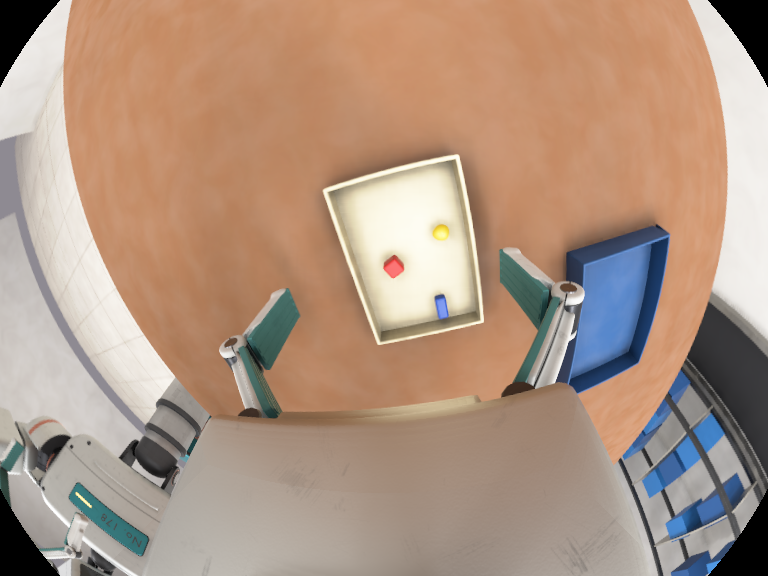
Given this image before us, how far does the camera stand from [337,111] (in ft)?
0.483

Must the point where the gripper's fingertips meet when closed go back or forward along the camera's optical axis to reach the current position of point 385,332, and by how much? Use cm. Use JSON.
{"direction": "forward", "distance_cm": 5.0}

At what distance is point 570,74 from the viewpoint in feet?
0.380

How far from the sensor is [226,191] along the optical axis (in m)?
0.173

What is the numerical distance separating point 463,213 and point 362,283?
0.091 m

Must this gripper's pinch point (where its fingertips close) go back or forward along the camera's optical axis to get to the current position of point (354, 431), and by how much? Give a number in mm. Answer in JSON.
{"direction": "back", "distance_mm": 124}

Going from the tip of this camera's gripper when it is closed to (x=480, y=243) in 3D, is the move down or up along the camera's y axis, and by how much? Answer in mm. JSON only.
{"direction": "up", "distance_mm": 31}

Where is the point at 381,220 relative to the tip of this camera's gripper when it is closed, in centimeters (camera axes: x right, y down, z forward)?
(-0.8, -4.5, 0.8)

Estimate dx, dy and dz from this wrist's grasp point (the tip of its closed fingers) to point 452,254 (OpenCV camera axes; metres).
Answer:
(0.045, -0.022, 0.018)

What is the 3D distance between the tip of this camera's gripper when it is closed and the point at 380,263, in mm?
30

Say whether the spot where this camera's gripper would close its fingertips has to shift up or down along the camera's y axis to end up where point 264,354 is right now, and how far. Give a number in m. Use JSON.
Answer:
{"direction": "down", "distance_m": 0.040}

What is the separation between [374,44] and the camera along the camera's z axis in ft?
0.401

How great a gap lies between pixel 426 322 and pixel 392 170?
0.127 metres

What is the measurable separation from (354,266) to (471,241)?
8.4 cm

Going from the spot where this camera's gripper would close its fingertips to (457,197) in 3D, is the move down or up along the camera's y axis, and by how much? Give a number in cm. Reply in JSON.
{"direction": "up", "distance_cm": 6.1}

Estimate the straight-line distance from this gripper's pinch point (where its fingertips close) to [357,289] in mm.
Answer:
32

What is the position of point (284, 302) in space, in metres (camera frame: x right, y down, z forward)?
(-0.066, 0.010, 0.166)

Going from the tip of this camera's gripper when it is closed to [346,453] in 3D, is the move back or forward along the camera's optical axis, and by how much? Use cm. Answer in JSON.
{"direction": "back", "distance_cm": 12.8}

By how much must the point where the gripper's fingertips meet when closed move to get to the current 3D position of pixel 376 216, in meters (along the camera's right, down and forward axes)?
(-0.012, -0.048, 0.007)

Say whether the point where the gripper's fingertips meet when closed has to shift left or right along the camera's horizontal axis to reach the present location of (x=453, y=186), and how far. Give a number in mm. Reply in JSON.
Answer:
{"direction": "right", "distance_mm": 42}
